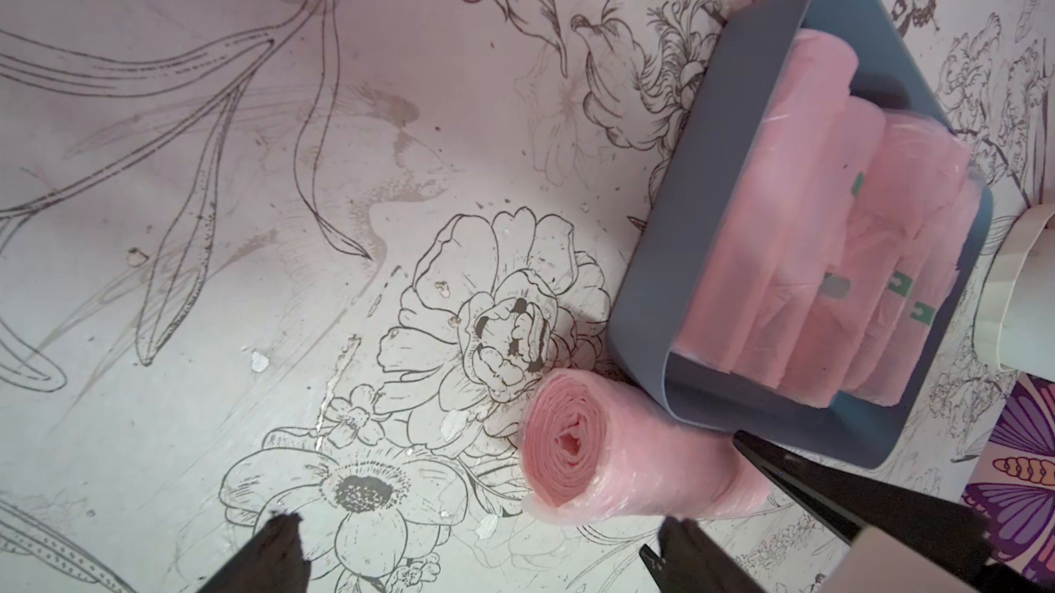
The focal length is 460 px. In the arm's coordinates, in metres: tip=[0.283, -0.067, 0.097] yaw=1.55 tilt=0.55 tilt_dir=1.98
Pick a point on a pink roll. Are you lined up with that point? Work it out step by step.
Pink roll: pixel (611, 458)
Spot straight below the gripper: (372, 376)
Offset right in the picture ≈ 0.073 m
Offset up in the picture ≈ -0.028 m
Picture right, in the arm's axes = (cos(yaw), sin(yaw)) = (cos(1.55), sin(1.55)) = (0.021, 1.000)
Picture up, in the arm's axes = (-sin(yaw), cos(yaw)) = (-1.000, 0.021)
Move = offset right × picture right + offset up × picture up = 0.073 × (0.021, 1.000) + (-0.028) × (-1.000, 0.021) = (0.030, 0.072) m
Target = tip + move = (0.283, -0.067) + (0.030, 0.072) = (0.313, 0.005) m
Distance to move = √(0.030² + 0.072²) = 0.078 m
Lined up (within 0.02 m)? 0.078 ≥ 0.02, so no
